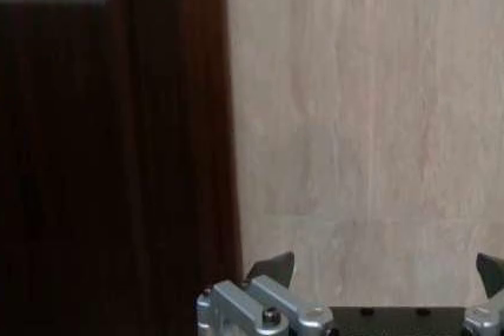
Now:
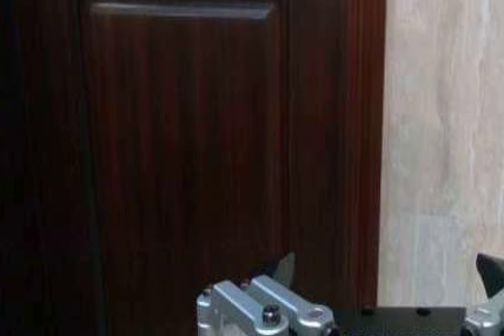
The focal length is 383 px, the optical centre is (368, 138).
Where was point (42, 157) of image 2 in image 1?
out of view
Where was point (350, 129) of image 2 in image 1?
[195, 127]
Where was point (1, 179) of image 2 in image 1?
out of view
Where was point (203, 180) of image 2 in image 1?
[49, 197]
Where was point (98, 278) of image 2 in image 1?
out of view
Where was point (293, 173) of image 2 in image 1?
[156, 179]
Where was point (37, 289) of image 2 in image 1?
out of view
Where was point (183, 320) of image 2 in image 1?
out of view
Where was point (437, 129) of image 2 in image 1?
[295, 119]
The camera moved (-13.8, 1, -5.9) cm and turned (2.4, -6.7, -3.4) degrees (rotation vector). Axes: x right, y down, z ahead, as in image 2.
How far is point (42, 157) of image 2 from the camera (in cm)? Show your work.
Same point in image 1: out of view, so can't triangulate
Depth by eye ~ 79.4 cm
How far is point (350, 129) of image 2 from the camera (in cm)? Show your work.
Same point in image 1: (195, 127)
Lens distortion: small
Corrected for the turn = (195, 127) rotated by (-2.4, 6.7, 3.4) degrees = (247, 135)
Parallax in x = 247 - 350 = -103 px
Pixels from centre = 247 - 368 = -121 px
Depth = (focal length * move right - pixels from centre * move ahead) / parallax = (383 * (-13.8) - (-121) * (-5.9)) / (-103) = (-5285.4 - 713.9) / (-103) = -5999.3 / (-103) = 58.2 cm
